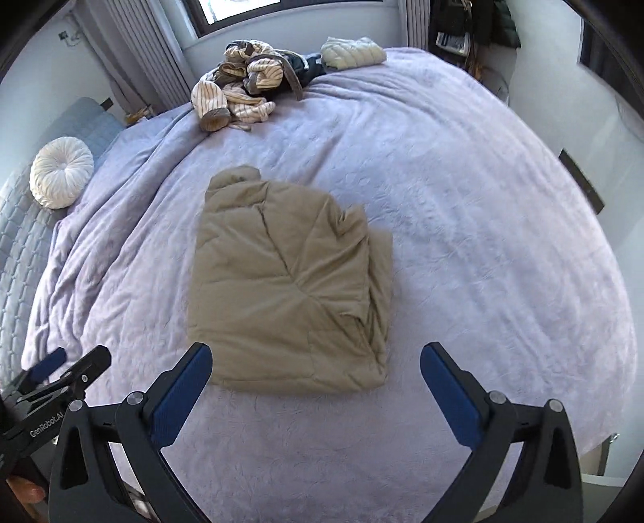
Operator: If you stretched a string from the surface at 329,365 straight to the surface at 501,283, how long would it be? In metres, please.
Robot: 0.305 m.
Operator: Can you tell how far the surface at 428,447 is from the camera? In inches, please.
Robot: 9.4 in.
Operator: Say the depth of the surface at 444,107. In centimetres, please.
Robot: 55.0 cm.
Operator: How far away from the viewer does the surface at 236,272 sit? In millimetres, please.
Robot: 297 mm.
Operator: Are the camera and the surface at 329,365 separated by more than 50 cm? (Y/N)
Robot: N.
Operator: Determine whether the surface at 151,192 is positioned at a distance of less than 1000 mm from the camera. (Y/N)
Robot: Y.
